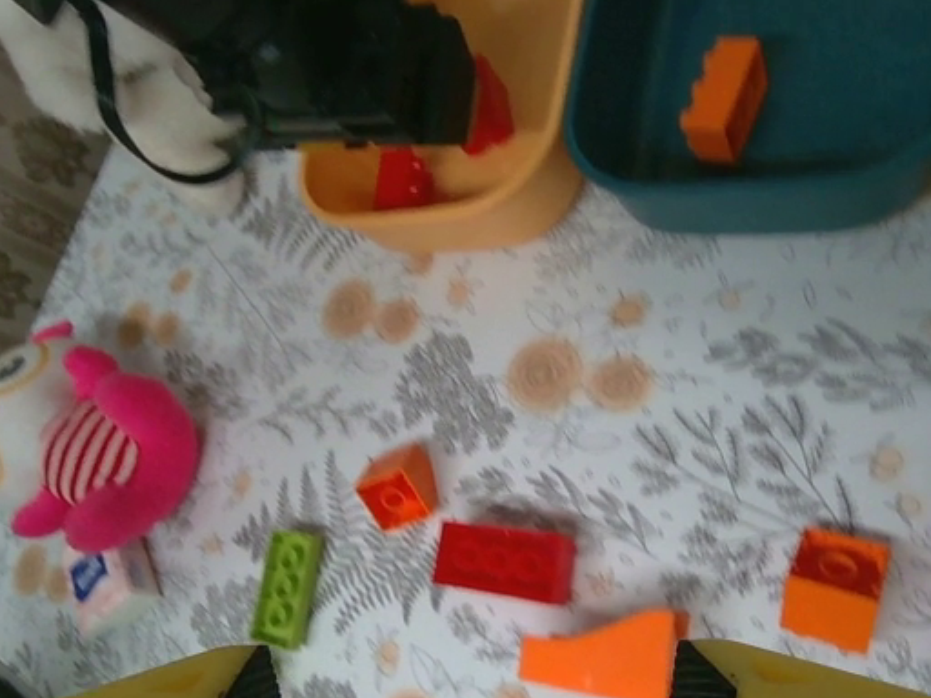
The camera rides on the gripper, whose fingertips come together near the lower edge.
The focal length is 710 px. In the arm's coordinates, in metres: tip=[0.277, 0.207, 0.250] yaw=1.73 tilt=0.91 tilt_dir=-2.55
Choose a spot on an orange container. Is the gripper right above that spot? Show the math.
Orange container: pixel (511, 191)
Going straight down, the gripper lands at: (748, 664)
Error right in the image: about -0.064 m
Error up in the image: about 0.211 m
Image right, in the arm's axes = (cos(yaw), sin(yaw)) = (cos(1.73), sin(1.73)) = (-0.159, 0.987)
Image up, in the arm's axes = (-sin(yaw), cos(yaw)) = (-0.987, -0.159)
Move = error right * image right + error up * image up = -0.064 * (-0.159, 0.987) + 0.211 * (-0.987, -0.159) = (-0.198, -0.097) m
New position = tip + move = (0.277, 0.207) + (-0.198, -0.097) = (0.079, 0.110) m
Length of the move = sqrt((-0.198)^2 + (-0.097)^2) = 0.220 m
Lined up (within 0.02 m)? 0.220 >= 0.02, so no
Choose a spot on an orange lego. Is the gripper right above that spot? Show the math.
Orange lego: pixel (719, 119)
Going straight down, the gripper lands at: (748, 664)
Error right in the image: about 0.029 m (measured in the arm's xy plane; from this camera angle, the point appears left of the landing spot)
Error up in the image: about 0.235 m
Image right, in the arm's axes = (cos(yaw), sin(yaw)) = (cos(1.73), sin(1.73)) = (-0.159, 0.987)
Image up, in the arm's axes = (-sin(yaw), cos(yaw)) = (-0.987, -0.159)
Move = error right * image right + error up * image up = 0.029 * (-0.159, 0.987) + 0.235 * (-0.987, -0.159) = (-0.237, -0.009) m
New position = tip + move = (0.277, 0.207) + (-0.237, -0.009) = (0.040, 0.198) m
Length of the move = sqrt((-0.237)^2 + (-0.009)^2) = 0.237 m
Lined up (within 0.02 m)? 0.237 >= 0.02, so no
